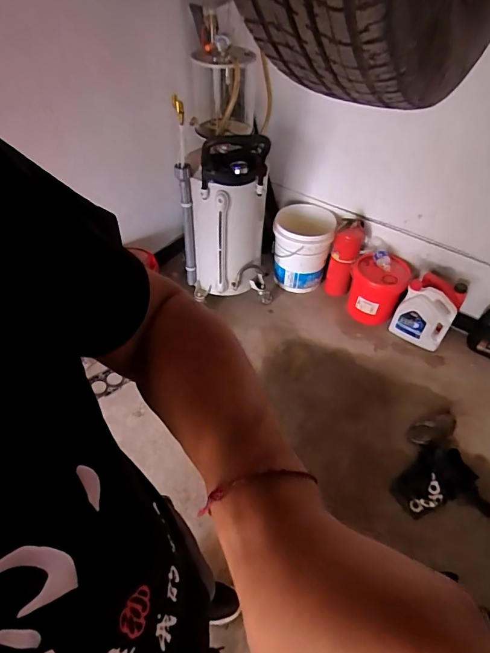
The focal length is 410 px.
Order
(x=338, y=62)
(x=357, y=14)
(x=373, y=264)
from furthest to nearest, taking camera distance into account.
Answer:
(x=373, y=264) → (x=338, y=62) → (x=357, y=14)

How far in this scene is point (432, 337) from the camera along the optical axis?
1.857m

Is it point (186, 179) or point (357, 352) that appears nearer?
point (186, 179)

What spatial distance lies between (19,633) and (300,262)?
6.143ft

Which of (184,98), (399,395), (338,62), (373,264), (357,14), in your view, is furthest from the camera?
(373,264)

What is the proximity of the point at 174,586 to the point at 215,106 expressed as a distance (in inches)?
61.06

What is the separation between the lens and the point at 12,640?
8.06 inches

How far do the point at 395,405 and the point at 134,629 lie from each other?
1.595 metres

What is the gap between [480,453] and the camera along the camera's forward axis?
158.7 cm

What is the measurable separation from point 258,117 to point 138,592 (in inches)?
61.28

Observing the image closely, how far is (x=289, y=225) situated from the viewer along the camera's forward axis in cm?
185.5

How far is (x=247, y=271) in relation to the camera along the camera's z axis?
1888mm

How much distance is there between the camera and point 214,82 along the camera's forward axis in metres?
1.385

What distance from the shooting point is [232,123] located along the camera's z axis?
154.0cm

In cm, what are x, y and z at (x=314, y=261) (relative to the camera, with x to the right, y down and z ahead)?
(33.6, -31.6, 197.9)

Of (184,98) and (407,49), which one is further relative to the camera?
(184,98)

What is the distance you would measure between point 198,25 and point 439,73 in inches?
54.60

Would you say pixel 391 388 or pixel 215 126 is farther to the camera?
pixel 391 388

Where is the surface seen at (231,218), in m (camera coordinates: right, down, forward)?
(-0.054, -0.426, 1.624)

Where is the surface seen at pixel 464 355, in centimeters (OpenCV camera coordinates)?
(102.2, 13.3, 190.7)

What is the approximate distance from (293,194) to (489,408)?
1.326m

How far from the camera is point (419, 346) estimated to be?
1893 millimetres

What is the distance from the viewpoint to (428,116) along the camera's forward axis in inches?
53.46
